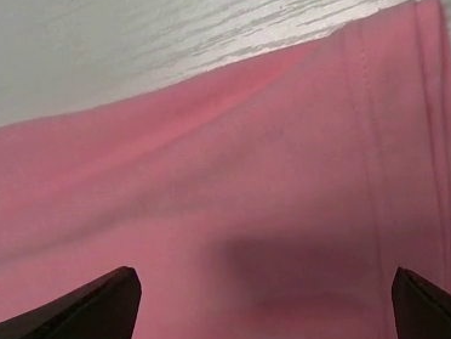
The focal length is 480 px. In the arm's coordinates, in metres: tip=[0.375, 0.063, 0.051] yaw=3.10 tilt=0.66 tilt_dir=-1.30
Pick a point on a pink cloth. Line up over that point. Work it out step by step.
Pink cloth: at (264, 188)
Going straight down, the gripper lands at: (294, 242)
Offset right in the image ~ -0.012 m
Offset up in the image ~ 0.021 m
Image right, in the arm's axes = (cos(yaw), sin(yaw)) = (cos(3.10), sin(3.10)) = (-0.999, 0.042)
Image up, in the arm's axes = (-sin(yaw), cos(yaw)) = (-0.042, -0.999)
Move = offset right * image right + offset up * image up = -0.012 * (-0.999, 0.042) + 0.021 * (-0.042, -0.999) = (0.011, -0.021) m
Goal = tip + move = (0.375, 0.063) + (0.011, -0.021) = (0.386, 0.042) m
Distance to move = sqrt(0.011**2 + (-0.021)**2) = 0.024 m
Lined up before moving (within 0.02 m)? 0.024 >= 0.02, so no
